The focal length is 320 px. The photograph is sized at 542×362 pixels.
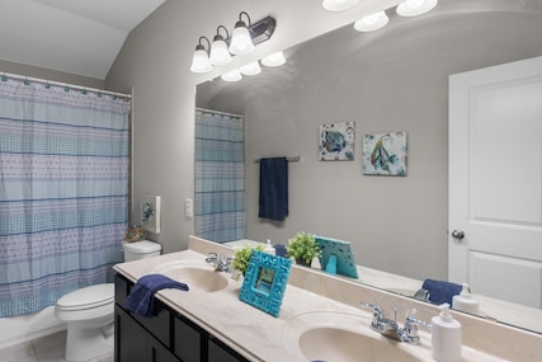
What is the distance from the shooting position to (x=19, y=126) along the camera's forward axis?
214 centimetres

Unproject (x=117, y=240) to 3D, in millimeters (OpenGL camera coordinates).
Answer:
(-1414, -542, -2713)

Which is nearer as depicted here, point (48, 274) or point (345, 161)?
point (345, 161)

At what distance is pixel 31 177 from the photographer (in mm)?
2201

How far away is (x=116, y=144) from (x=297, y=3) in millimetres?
2000

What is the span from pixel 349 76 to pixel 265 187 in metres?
0.66

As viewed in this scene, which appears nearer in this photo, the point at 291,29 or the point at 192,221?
the point at 291,29

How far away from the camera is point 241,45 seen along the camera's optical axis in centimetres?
164

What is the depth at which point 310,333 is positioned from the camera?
1.10 metres

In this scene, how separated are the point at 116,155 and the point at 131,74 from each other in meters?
0.78

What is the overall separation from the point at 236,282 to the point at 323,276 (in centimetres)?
41

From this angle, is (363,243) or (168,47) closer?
(363,243)

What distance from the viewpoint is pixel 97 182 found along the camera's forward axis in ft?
8.44

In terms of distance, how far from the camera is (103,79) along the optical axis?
3300mm

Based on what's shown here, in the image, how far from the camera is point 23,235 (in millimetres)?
2169

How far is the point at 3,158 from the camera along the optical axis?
2065mm

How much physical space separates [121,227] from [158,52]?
1577 millimetres

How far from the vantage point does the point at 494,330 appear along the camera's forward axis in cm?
102

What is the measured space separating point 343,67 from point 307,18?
34 centimetres

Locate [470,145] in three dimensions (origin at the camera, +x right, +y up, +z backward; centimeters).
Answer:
(61, 11, -109)

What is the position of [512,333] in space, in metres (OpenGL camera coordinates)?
(0.65, -0.42, -0.99)

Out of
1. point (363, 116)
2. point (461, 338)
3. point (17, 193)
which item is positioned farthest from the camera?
point (17, 193)

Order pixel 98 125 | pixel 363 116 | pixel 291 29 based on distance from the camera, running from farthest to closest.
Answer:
pixel 98 125 → pixel 291 29 → pixel 363 116
